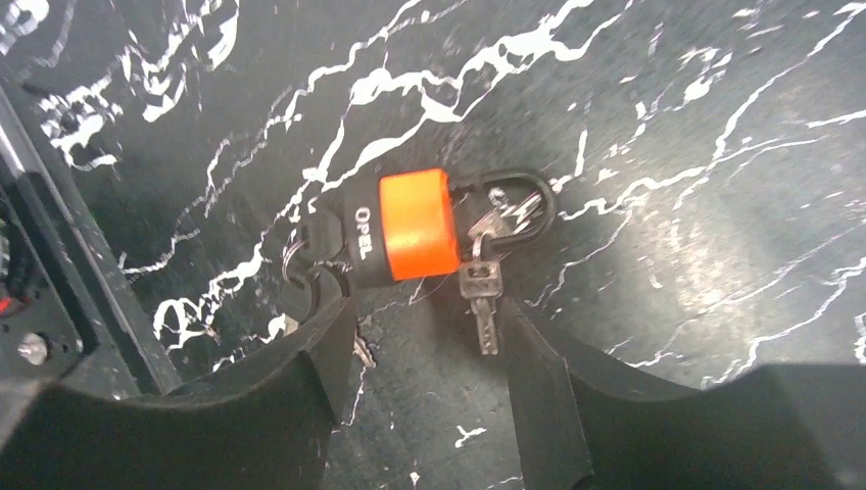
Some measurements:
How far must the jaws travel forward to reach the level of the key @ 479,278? 2.7 cm
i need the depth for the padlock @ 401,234 17.1 cm
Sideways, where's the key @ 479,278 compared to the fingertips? right 2.1 cm
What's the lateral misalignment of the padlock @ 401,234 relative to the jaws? left 1.0 cm
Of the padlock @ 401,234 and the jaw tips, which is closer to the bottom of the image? the jaw tips
